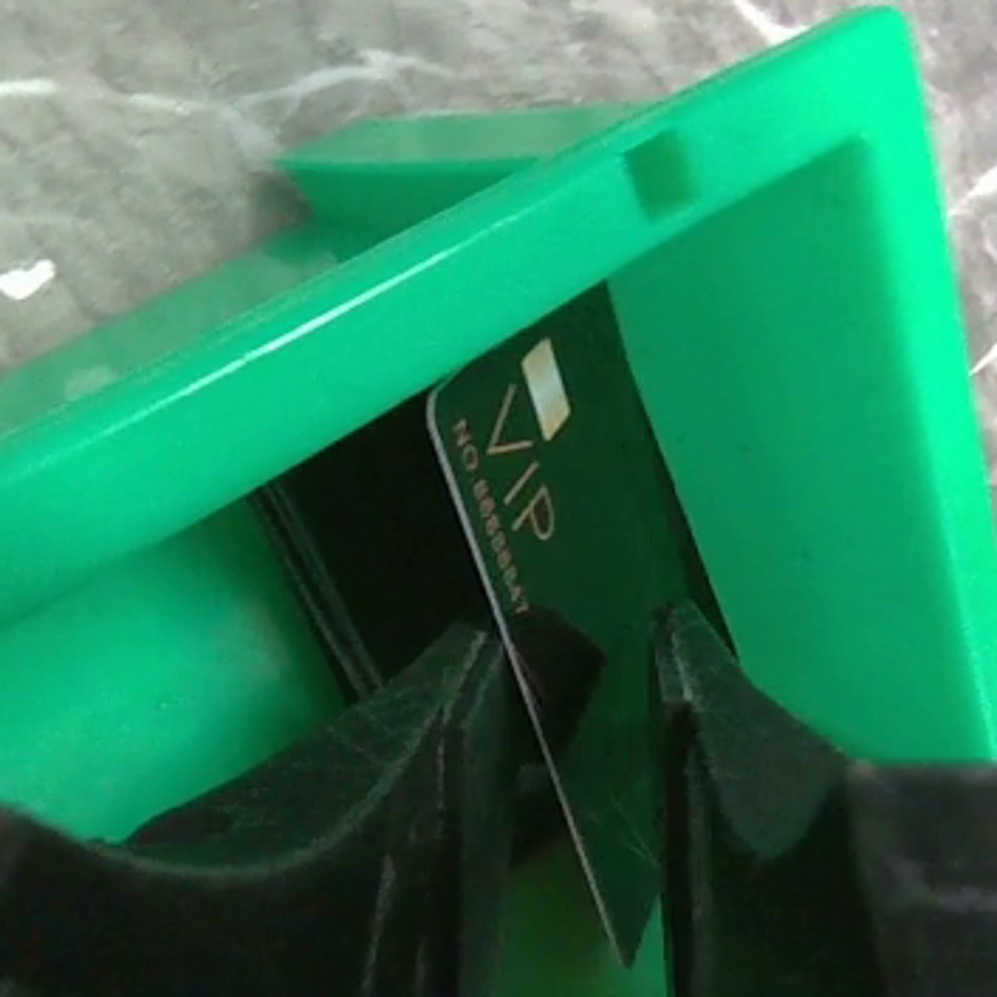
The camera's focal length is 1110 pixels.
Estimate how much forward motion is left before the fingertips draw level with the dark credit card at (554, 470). Approx. 0.6 inches.
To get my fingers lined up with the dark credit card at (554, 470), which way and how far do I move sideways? Left: 0.3 inches.
